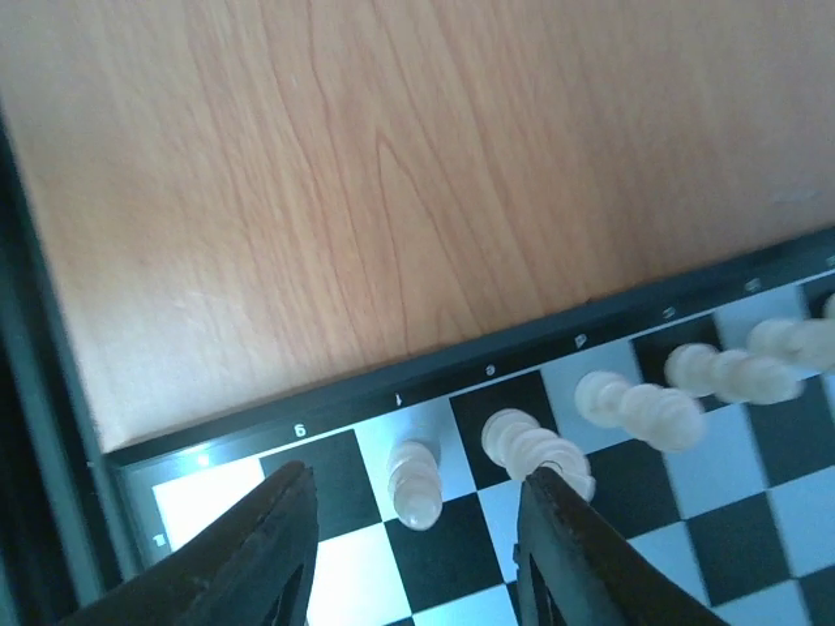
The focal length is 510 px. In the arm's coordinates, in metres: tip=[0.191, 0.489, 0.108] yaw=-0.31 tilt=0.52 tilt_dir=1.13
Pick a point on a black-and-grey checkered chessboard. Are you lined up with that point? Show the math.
Black-and-grey checkered chessboard: at (732, 515)
Spot straight below the gripper: (408, 432)
Gap right in the picture ≈ 0.109 m
Gap up in the picture ≈ -0.029 m
Picture right, in the arm's axes = (cos(yaw), sin(yaw)) = (cos(-0.31), sin(-0.31)) = (0.952, -0.305)
Picture up, in the arm's axes = (-sin(yaw), cos(yaw)) = (0.305, 0.952)
Move = gap right · picture right + gap up · picture up = 0.109 · (0.952, -0.305) + (-0.029) · (0.305, 0.952) = (0.095, -0.061) m
New position = tip + move = (0.191, 0.489) + (0.095, -0.061) = (0.286, 0.428) m
Distance to move = √(0.095² + (-0.061)²) = 0.113 m
Lined up (within 0.02 m)? 0.113 ≥ 0.02, so no
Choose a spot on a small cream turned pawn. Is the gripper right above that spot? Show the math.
Small cream turned pawn: at (415, 496)
Spot straight below the gripper: (408, 432)
Gap right in the picture ≈ 0.000 m
Gap up in the picture ≈ -0.009 m
Picture right, in the arm's axes = (cos(yaw), sin(yaw)) = (cos(-0.31), sin(-0.31)) = (0.952, -0.305)
Picture up, in the arm's axes = (-sin(yaw), cos(yaw)) = (0.305, 0.952)
Move = gap right · picture right + gap up · picture up = 0.000 · (0.952, -0.305) + (-0.009) · (0.305, 0.952) = (-0.003, -0.009) m
New position = tip + move = (0.191, 0.489) + (-0.003, -0.009) = (0.188, 0.480) m
Distance to move = √((-0.003)² + (-0.009)²) = 0.009 m
Lined up (within 0.02 m)? 0.009 < 0.02, so yes
